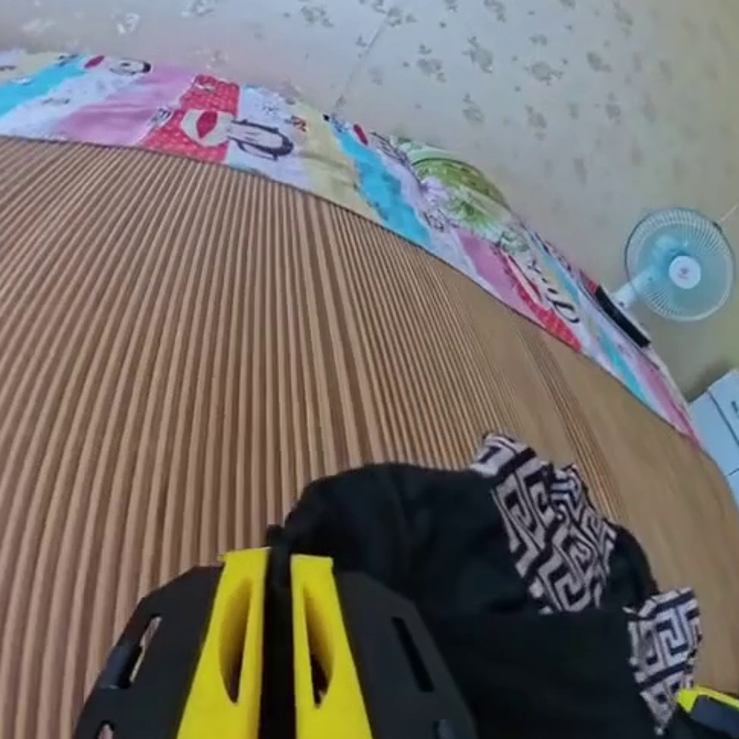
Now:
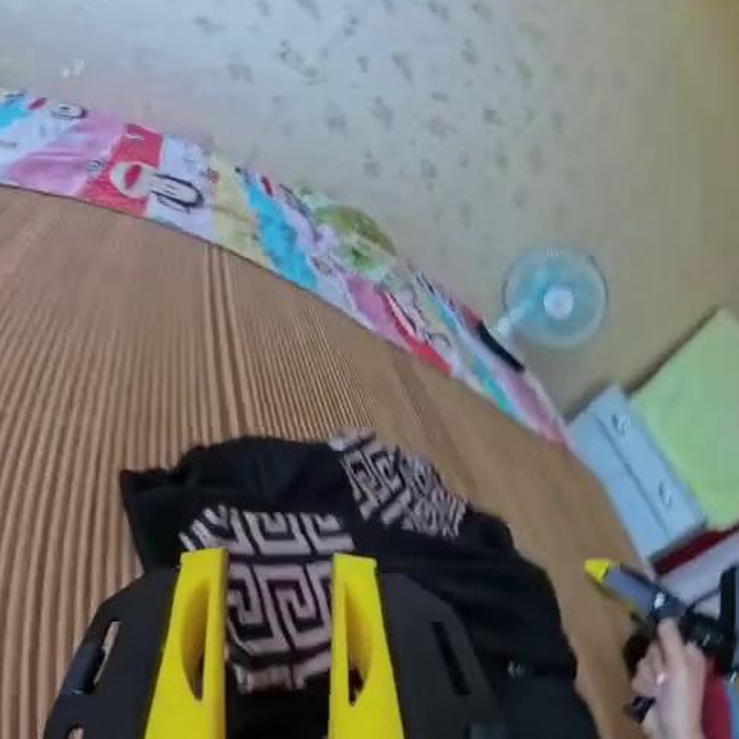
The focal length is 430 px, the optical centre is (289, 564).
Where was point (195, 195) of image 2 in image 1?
[282, 142]
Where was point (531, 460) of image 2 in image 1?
[665, 457]
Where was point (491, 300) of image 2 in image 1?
[612, 266]
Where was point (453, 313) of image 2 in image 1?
[571, 278]
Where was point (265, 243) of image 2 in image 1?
[368, 193]
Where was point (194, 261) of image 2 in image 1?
[286, 210]
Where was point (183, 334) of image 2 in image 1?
[276, 299]
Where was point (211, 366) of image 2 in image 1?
[313, 341]
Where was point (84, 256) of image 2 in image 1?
[149, 208]
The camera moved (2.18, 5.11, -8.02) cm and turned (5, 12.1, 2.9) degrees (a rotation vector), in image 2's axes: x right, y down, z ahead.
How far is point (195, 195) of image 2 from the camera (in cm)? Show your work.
Same point in image 1: (282, 142)
Lens distortion: too large to triangulate
Estimated depth ≈ 60.3 cm
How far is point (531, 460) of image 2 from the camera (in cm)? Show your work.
Same point in image 1: (665, 457)
Lens distortion: too large to triangulate
Estimated depth ≈ 79.0 cm
